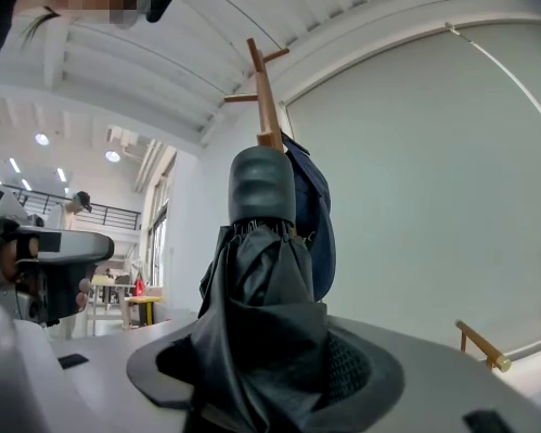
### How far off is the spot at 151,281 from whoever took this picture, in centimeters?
412 cm

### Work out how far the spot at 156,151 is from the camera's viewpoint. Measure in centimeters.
477 cm

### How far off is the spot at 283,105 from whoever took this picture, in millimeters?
1564 mm

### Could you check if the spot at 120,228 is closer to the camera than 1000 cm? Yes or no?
yes

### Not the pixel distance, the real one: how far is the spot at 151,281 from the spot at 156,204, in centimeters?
288 cm

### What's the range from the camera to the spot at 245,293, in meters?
0.08 m

